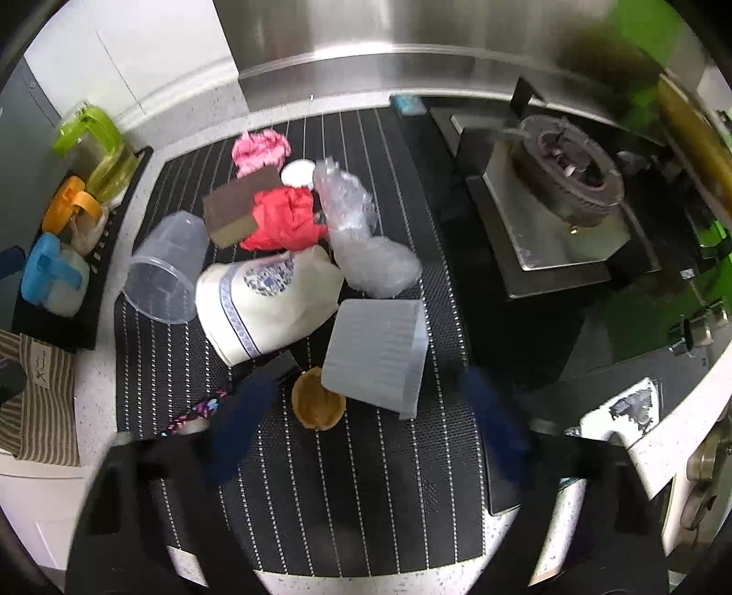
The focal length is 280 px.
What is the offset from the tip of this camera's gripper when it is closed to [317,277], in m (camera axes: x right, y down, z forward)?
(-0.030, -0.048, 0.033)

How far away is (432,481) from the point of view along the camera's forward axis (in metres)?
0.148

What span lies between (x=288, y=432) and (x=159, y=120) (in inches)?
16.40

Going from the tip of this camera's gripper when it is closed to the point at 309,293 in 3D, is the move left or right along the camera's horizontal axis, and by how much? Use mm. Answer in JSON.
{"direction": "left", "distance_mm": 34}

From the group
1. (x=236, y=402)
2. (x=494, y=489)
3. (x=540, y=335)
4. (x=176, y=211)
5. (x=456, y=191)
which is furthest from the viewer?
(x=176, y=211)

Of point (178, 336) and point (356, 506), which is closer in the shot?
point (356, 506)

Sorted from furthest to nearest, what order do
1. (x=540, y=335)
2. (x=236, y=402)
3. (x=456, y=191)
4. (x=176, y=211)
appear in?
(x=176, y=211), (x=456, y=191), (x=540, y=335), (x=236, y=402)

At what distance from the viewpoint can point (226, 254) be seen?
0.699 feet

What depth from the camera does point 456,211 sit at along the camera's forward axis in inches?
8.29

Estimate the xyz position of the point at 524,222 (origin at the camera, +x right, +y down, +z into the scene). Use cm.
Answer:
(12.7, -6.0, 19.5)

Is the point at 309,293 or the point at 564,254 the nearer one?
the point at 309,293

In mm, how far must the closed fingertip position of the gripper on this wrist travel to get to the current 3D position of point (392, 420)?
56

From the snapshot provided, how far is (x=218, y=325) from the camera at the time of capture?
0.160 meters

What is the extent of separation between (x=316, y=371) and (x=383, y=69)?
1.124ft

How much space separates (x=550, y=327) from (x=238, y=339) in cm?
21.5

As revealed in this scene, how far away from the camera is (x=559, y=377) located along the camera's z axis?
0.159 metres

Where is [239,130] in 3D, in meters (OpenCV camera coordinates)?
(-0.158, -0.206, 0.279)

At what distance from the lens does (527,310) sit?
0.178 metres

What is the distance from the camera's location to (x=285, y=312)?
16.4cm

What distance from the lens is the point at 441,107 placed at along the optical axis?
0.856 feet

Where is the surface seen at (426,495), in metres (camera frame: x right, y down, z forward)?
(0.038, 0.127, 0.144)

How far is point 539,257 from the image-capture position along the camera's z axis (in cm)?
18.5

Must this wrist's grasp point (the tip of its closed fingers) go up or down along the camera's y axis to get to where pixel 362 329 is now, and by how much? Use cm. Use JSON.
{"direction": "up", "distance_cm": 2.3}

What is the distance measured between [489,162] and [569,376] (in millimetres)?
193

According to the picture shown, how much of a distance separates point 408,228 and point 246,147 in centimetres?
16.5

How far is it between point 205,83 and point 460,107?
0.318m

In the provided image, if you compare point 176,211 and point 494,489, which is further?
point 176,211
